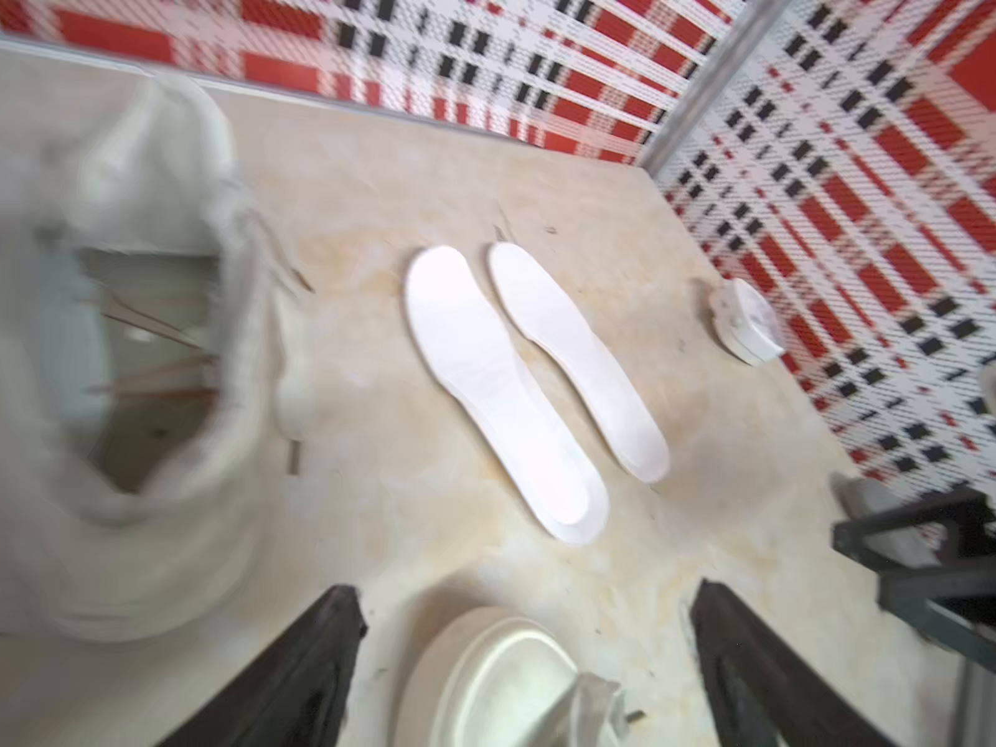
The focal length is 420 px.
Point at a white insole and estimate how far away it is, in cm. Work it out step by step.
Position in the image: (540, 307)
Opposite edges: (493, 246), (666, 474)
Size in the image = √((666 − 493)² + (474 − 246)²) = 286 px
True size ≈ 24.3 cm
Depth = focal length × true size / size in the image = 420 × 24.3 / 286 = 35.7 cm
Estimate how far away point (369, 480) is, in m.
0.243
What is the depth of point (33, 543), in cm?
12.7
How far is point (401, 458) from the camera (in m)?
0.259
